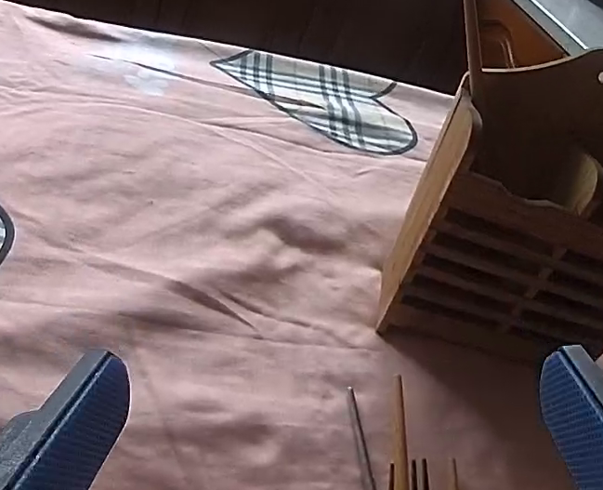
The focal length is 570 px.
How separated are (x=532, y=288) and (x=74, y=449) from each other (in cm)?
26.4

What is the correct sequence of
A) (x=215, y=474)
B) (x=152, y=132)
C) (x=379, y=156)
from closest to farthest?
(x=215, y=474)
(x=152, y=132)
(x=379, y=156)

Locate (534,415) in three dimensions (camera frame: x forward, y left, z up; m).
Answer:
(0.310, -0.136, -0.103)

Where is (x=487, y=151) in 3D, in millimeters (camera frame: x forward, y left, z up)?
(305, -103, 51)

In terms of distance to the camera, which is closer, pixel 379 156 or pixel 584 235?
pixel 584 235

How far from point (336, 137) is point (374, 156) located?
3.6 centimetres

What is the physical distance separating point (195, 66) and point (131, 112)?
11.2 centimetres

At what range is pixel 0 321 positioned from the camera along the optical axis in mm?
257

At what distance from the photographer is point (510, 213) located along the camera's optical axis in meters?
0.268

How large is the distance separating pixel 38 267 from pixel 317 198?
0.196 meters

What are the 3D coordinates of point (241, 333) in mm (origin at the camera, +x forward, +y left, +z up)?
(304, 32, -47)

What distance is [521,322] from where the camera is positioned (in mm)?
313

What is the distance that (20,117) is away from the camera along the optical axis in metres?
0.378

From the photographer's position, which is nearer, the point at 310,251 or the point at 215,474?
the point at 215,474

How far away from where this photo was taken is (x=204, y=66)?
0.514 m

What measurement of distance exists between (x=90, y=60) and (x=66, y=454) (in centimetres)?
44.6

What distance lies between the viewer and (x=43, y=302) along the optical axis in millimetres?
275

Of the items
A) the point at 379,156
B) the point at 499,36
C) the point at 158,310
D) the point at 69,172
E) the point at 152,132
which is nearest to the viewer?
the point at 158,310

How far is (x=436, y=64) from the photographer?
1.383 metres

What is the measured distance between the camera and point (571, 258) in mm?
278

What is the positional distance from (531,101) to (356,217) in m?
0.152

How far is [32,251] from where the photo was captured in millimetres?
297

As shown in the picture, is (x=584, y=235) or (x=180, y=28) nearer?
(x=584, y=235)
